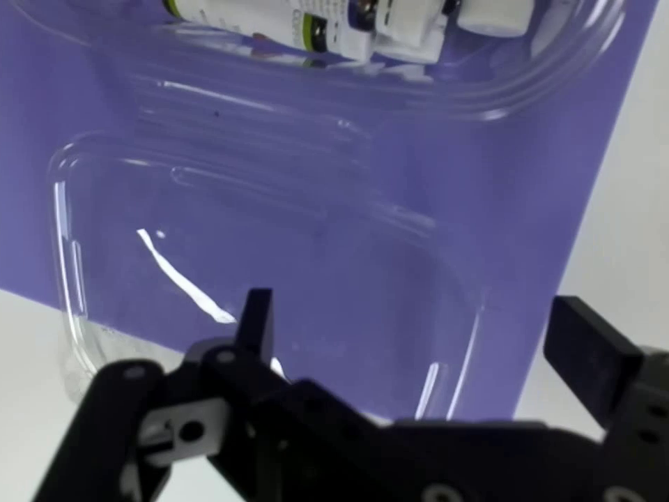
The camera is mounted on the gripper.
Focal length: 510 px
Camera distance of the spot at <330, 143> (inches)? Around 8.0 inches.
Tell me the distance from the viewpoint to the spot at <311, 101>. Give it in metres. Around 0.200 metres.
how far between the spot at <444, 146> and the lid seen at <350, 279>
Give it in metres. Around 0.065 metres.
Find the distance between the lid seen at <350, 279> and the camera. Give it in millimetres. Around 212 millimetres.
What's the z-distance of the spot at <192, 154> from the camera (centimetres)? Around 21.9 centimetres.
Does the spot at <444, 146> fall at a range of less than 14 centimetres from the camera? No.
